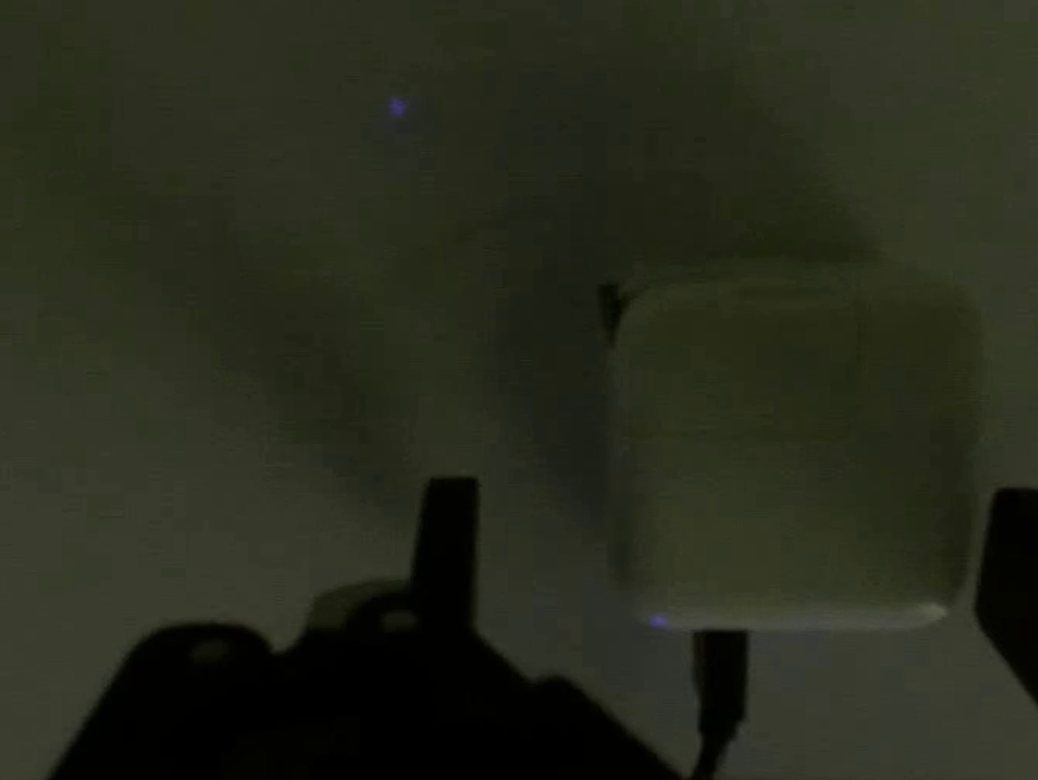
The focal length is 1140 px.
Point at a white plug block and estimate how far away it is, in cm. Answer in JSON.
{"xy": [798, 365], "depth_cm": 13.3}
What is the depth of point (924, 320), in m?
0.13
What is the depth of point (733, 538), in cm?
13.6
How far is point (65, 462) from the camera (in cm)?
16.8
